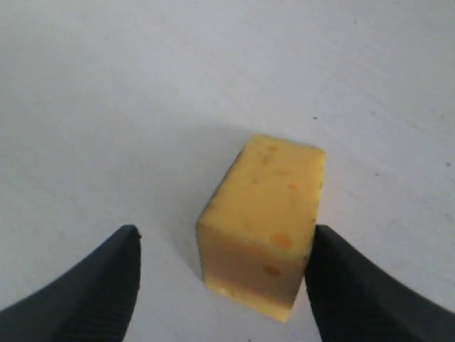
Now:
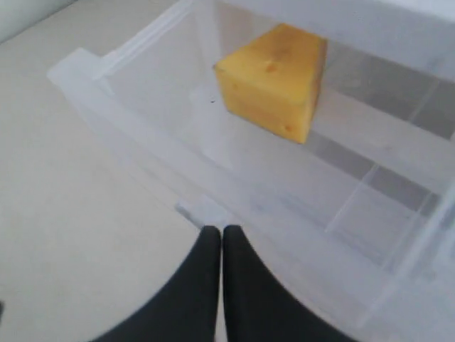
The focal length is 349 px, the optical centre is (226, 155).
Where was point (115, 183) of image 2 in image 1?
out of view
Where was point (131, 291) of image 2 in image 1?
[216, 24]
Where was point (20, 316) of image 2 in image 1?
[54, 60]
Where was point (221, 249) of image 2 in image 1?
on the gripper
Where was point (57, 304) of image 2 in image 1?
[108, 44]
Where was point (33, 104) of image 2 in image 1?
out of view
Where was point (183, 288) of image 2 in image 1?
on the gripper
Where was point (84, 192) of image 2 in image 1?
out of view
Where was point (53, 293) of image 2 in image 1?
[99, 31]
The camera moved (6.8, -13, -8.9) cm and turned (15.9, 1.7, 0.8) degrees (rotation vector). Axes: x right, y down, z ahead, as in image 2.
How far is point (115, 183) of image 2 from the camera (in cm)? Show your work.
In image 1: out of view, so can't triangulate
Estimated depth ≈ 37.3 cm
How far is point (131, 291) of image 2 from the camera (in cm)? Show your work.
In image 1: (216, 24)
Lens distortion: small
Without the rotation = (216, 24) rotated by (-15.9, -1.7, -0.8) degrees = (205, 127)
Parallax in y = 127 - 291 = -164 px
Pixels from centre = 127 - 155 = -28 px
Depth = (focal length * move down - pixels from centre * move ahead) / parallax = (349 * (-13) - (-28) * (-8.9)) / (-164) = (-4537 - 249.2) / (-164) = -4786.2 / (-164) = 29.2 cm
